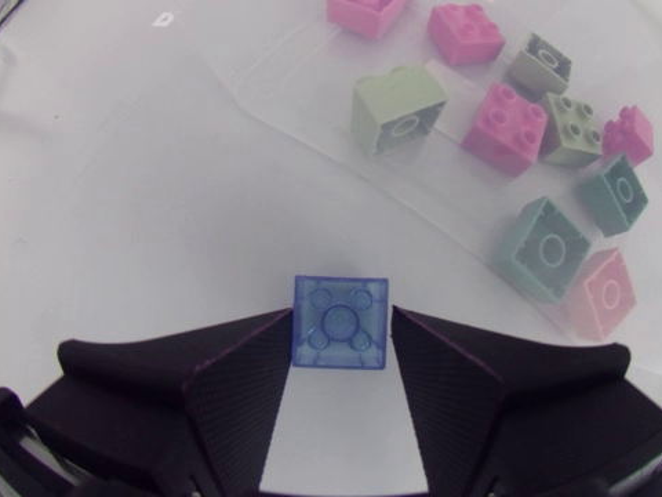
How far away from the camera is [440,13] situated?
123mm

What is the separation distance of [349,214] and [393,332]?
0.168 ft

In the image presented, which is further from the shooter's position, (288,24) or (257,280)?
(288,24)

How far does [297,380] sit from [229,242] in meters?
0.06

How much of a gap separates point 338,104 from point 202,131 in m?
0.07

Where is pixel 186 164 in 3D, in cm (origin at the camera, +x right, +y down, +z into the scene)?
(-7.0, -3.9, 13.7)

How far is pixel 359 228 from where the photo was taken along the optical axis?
0.424 ft

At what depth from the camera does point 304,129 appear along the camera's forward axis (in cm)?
13.6

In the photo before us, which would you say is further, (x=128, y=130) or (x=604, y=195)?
(x=128, y=130)

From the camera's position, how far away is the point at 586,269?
0.10 m

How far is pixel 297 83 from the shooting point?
5.52 inches

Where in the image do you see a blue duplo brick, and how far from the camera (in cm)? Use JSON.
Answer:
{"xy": [339, 332], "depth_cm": 11.1}

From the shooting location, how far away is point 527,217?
108 mm

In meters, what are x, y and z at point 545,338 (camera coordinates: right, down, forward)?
(0.099, 0.044, 0.118)

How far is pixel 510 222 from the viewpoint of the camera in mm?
126

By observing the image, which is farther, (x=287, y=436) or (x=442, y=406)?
(x=287, y=436)

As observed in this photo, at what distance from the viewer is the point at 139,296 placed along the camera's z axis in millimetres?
128

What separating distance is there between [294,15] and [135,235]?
0.15 m
